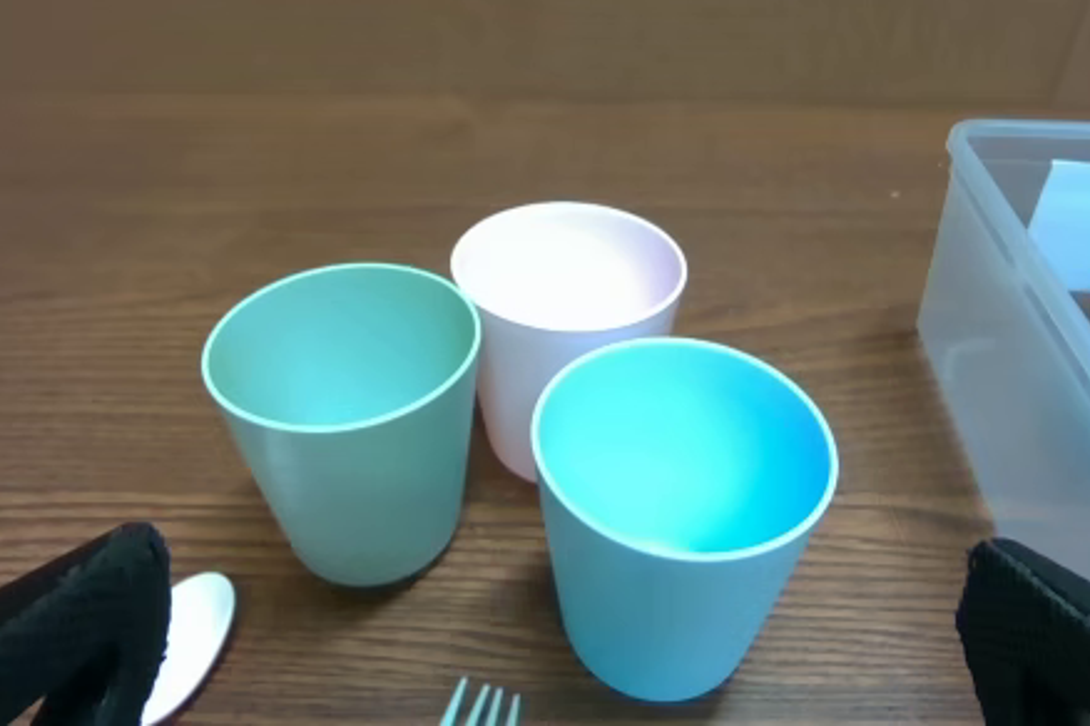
### Going by the picture, should the teal cup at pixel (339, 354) be shifted right or left to make it more off-centre?
left

### I want a half-size crop that includes the teal cup. Which half do I discard, right or left?
right

